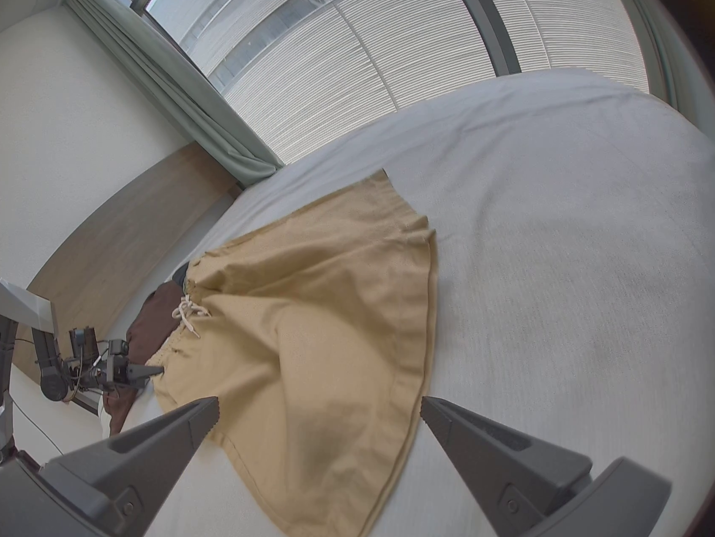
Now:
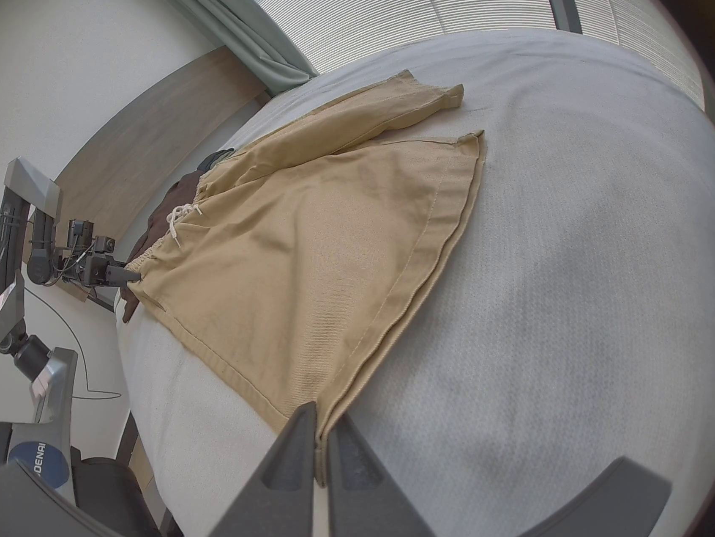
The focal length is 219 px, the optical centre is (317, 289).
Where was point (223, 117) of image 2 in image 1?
[198, 212]
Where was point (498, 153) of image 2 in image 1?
[469, 323]
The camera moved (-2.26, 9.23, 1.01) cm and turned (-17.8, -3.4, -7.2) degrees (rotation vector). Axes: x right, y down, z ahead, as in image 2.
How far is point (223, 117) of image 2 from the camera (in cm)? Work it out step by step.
Match in image 1: (198, 212)
Lens distortion: too large to triangulate
Depth by eye ≈ 92.0 cm
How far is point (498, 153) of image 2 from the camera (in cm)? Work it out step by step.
Match in image 1: (469, 323)
Lens distortion: too large to triangulate
Depth by eye ≈ 11.2 cm
